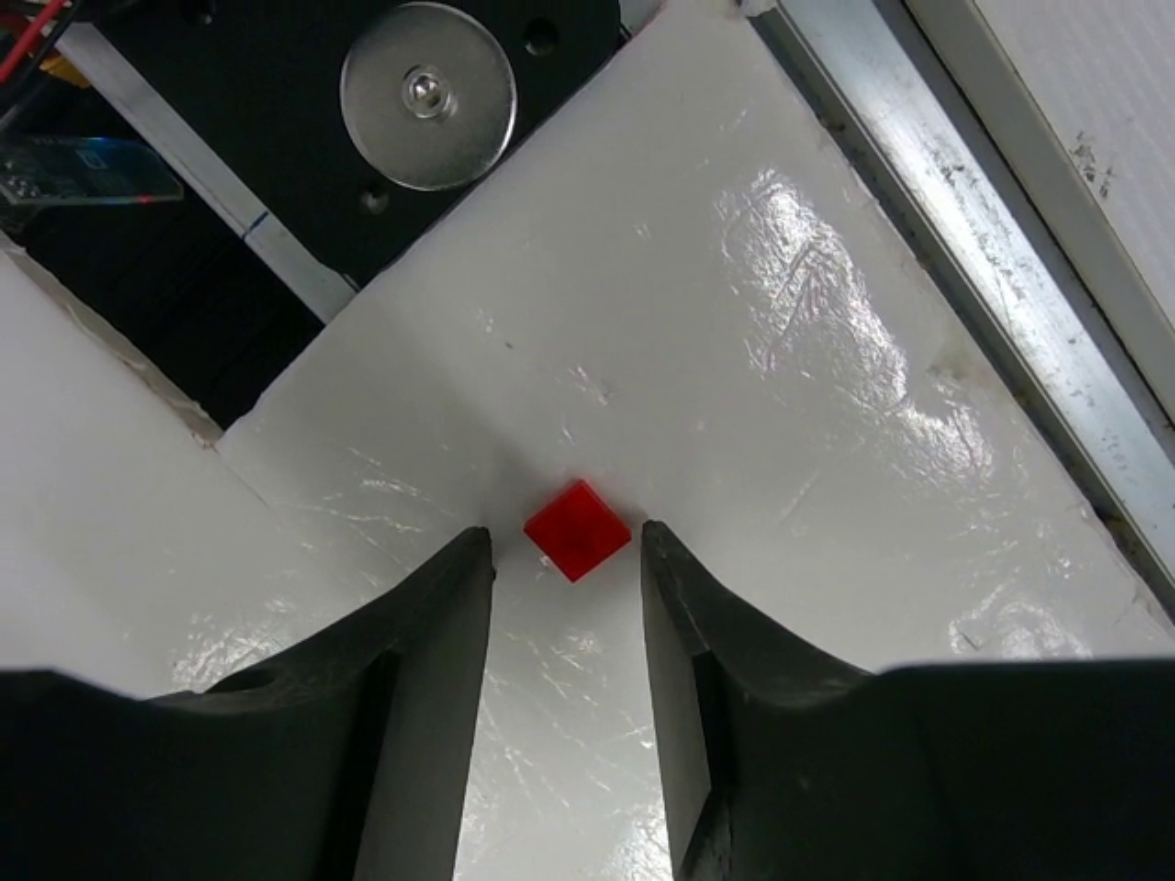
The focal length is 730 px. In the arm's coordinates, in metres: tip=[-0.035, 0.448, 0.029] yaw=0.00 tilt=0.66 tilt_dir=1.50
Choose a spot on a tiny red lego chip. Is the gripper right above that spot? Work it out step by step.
Tiny red lego chip: at (579, 529)
Spot straight below the gripper: (565, 535)
Error right in the image: about 0.003 m
Error up in the image: about 0.002 m
Image right, in the arm's axes = (cos(yaw), sin(yaw)) = (cos(0.00), sin(0.00)) = (1.000, 0.000)
Image up, in the arm's axes = (-sin(yaw), cos(yaw)) = (0.000, 1.000)
Move = error right * image right + error up * image up = 0.003 * (1.000, 0.000) + 0.002 * (0.000, 1.000) = (0.003, 0.002) m
Goal = tip + move = (-0.035, 0.448) + (0.003, 0.002) = (-0.032, 0.450) m
Length of the move = sqrt(0.003^2 + 0.002^2) = 0.004 m
Lined up (within 0.02 m)? 0.004 < 0.02, so yes
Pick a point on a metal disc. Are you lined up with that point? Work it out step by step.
Metal disc: at (428, 68)
Spot straight below the gripper: (565, 535)
Error right in the image: about -0.022 m
Error up in the image: about 0.088 m
Image right, in the arm's axes = (cos(yaw), sin(yaw)) = (cos(0.00), sin(0.00)) = (1.000, 0.000)
Image up, in the arm's axes = (-sin(yaw), cos(yaw)) = (0.000, 1.000)
Move = error right * image right + error up * image up = -0.022 * (1.000, 0.000) + 0.088 * (0.000, 1.000) = (-0.022, 0.088) m
Goal = tip + move = (-0.035, 0.448) + (-0.022, 0.088) = (-0.057, 0.536) m
Length of the move = sqrt((-0.022)^2 + 0.088^2) = 0.091 m
Lined up (within 0.02 m)? 0.091 >= 0.02, so no
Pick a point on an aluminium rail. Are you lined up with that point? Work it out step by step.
Aluminium rail: at (957, 166)
Spot straight below the gripper: (565, 535)
Error right in the image: about 0.088 m
Error up in the image: about 0.076 m
Image right, in the arm's axes = (cos(yaw), sin(yaw)) = (cos(0.00), sin(0.00)) = (1.000, 0.000)
Image up, in the arm's axes = (-sin(yaw), cos(yaw)) = (0.000, 1.000)
Move = error right * image right + error up * image up = 0.088 * (1.000, 0.000) + 0.076 * (0.000, 1.000) = (0.088, 0.076) m
Goal = tip + move = (-0.035, 0.448) + (0.088, 0.076) = (0.053, 0.524) m
Length of the move = sqrt(0.088^2 + 0.076^2) = 0.116 m
Lined up (within 0.02 m)? 0.116 >= 0.02, so no
